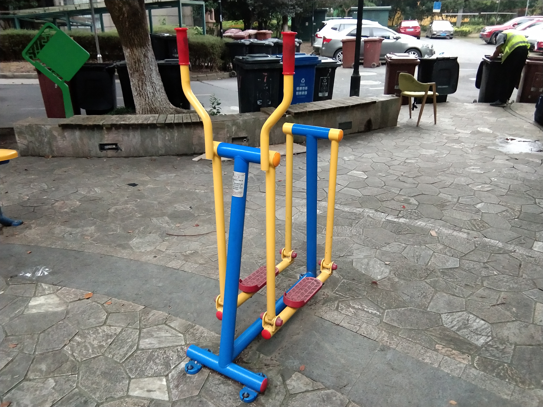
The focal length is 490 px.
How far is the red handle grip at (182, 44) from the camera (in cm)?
198.5
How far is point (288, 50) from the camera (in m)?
1.742
